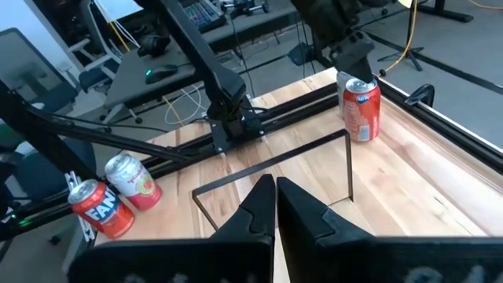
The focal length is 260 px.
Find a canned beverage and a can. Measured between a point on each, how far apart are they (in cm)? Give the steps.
Canned beverage: at (362, 93), depth: about 45.6 cm
Can: at (98, 207), depth: about 46.1 cm
Offset across the image: about 52.2 cm
Depth offset = 46.1 - 45.6 = 0.5 cm
Straight-line distance = sqrt(offset across the image^2 + depth offset^2) = sqrt(52.2^2 + 0.5^2) = 52.2 cm
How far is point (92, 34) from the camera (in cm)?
249.4
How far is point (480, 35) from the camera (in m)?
2.226
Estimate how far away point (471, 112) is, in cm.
161.7
